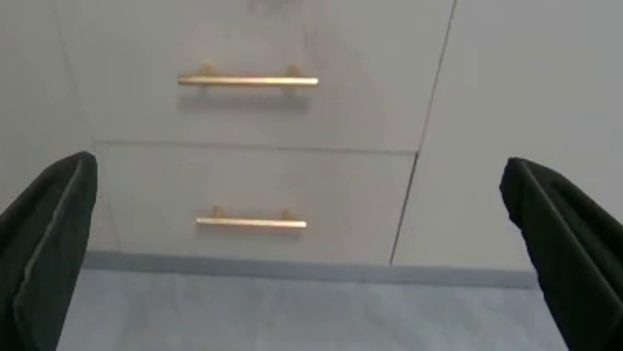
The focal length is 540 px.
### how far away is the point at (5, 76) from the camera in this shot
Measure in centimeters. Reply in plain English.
The point at (5, 76) has a depth from the camera of 59.3 centimeters.

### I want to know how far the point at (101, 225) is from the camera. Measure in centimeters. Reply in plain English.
The distance from the camera to the point at (101, 225) is 77.4 centimeters.

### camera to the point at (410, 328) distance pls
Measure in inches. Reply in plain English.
Measured from the camera, the point at (410, 328) is 33.8 inches away.

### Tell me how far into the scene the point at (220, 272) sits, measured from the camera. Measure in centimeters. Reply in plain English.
From the viewpoint of this photo, the point at (220, 272) is 91.0 centimeters away.

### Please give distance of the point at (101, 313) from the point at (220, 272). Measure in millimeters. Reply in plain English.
The vector from the point at (101, 313) to the point at (220, 272) has a length of 207 millimeters.

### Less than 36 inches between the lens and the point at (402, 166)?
yep

